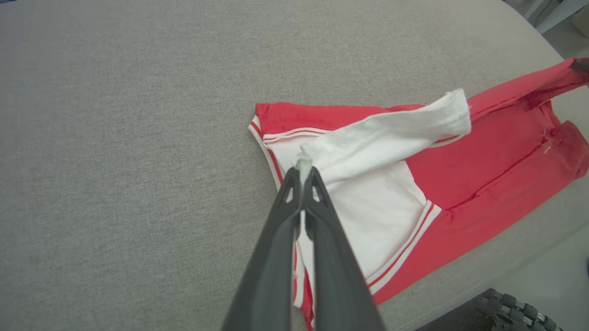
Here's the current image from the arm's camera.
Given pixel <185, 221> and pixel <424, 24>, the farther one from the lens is pixel <424, 24>.
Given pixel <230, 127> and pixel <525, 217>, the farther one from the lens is pixel <525, 217>.
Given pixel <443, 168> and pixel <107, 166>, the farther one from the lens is pixel <443, 168>.
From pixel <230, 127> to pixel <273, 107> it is 4.7 centimeters.
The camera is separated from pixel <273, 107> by 22.7 centimeters.
